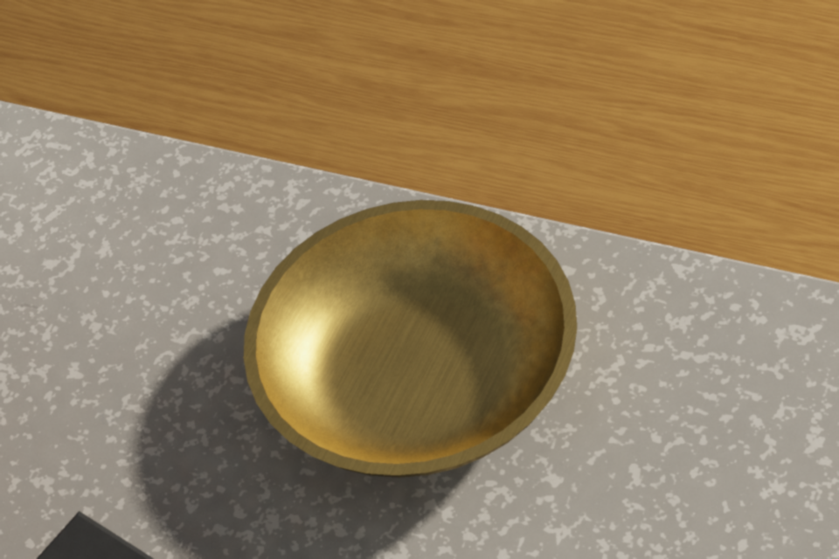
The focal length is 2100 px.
**How far into the scene is the bowl seen at <410, 338>, counting from the camera? Use m.**
0.509 m, roughly.

**What's the camera's distance to pixel <509, 319>? Use m.**
Roughly 0.507 m from the viewpoint.

**how far away is pixel <69, 514> from the camera in this shot
Use m.**
Maybe 0.497 m.

**How far is pixel <746, 320> from where the picture was taken? Use m.**
Roughly 0.504 m.

**Range to pixel <253, 366>? Use m.**
Its depth is about 0.492 m.

**What's the length of the vector from pixel <20, 507> to pixel <253, 366>? Use m.**
The distance is about 0.066 m.

**What depth does the camera see pixel <306, 370> at? Use m.**
It's 0.505 m away.

**Can you tell how far pixel <481, 261> is from the camera? Use m.**
The camera is 0.513 m from pixel <481, 261>.

